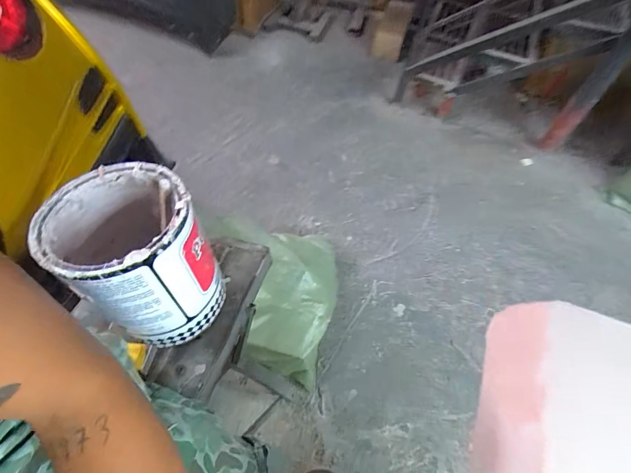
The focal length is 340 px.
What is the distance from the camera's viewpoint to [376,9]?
2.400m

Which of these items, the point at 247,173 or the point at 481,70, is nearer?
the point at 247,173

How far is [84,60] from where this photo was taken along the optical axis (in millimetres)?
945

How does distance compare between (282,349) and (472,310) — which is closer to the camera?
(282,349)

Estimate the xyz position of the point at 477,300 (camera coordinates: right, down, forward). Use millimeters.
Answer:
(608, 240, 1284)

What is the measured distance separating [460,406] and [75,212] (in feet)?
3.786

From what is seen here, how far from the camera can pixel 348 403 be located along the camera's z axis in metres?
1.089

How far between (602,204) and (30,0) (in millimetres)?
2176

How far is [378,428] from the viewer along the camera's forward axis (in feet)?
3.417

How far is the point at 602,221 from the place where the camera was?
1.524 metres

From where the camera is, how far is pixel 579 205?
1.560 m

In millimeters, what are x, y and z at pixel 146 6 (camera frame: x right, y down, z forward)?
(-1058, -1438, 2140)

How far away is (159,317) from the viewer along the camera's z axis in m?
0.431

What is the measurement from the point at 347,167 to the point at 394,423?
1079mm

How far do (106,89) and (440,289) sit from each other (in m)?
1.305

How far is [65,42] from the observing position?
35.85 inches

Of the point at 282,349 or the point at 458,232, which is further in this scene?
the point at 458,232

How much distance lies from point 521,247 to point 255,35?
189.6 centimetres

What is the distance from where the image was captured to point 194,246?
0.424m

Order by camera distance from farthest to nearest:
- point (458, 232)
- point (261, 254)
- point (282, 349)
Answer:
point (458, 232) > point (282, 349) > point (261, 254)

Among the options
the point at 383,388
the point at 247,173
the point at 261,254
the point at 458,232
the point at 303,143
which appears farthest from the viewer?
the point at 303,143

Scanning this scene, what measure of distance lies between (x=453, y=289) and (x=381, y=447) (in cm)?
61.5

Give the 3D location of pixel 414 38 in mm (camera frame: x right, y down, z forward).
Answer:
(590, -1179, 2041)
